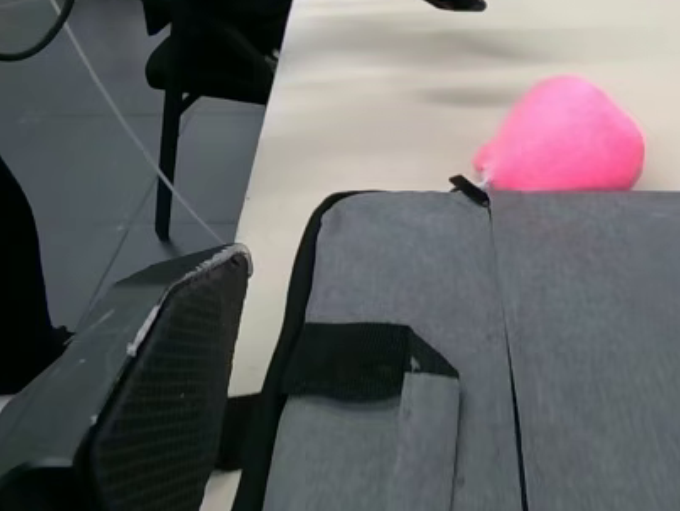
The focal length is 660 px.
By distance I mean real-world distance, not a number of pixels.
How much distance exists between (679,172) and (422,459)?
264 mm

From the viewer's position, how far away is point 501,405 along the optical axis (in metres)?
0.236

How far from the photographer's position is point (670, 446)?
8.55 inches

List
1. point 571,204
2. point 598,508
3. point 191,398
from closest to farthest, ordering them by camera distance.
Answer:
point 191,398, point 598,508, point 571,204

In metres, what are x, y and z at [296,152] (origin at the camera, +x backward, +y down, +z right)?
(-0.421, -0.065, -0.027)

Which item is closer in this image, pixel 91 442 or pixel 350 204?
pixel 91 442

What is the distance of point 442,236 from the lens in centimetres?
30.8

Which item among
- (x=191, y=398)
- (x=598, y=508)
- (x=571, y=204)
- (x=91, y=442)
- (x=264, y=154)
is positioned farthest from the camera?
(x=264, y=154)

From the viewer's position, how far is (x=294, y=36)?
0.503 m

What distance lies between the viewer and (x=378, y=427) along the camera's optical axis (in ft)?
0.773

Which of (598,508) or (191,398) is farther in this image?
(598,508)

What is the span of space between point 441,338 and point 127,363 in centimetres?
20.6

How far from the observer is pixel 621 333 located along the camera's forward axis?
0.838 feet

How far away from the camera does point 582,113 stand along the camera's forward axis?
1.183 ft

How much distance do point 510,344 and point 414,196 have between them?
0.105 meters

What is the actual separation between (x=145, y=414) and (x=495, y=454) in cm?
17.6

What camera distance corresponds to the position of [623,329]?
257 millimetres

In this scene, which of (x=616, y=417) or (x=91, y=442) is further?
(x=616, y=417)

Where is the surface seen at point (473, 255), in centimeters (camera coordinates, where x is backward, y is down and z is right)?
(-29.7, 0.0, 6.0)

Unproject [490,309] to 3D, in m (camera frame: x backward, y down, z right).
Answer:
(-0.272, 0.022, 0.062)

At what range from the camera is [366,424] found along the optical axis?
0.780ft
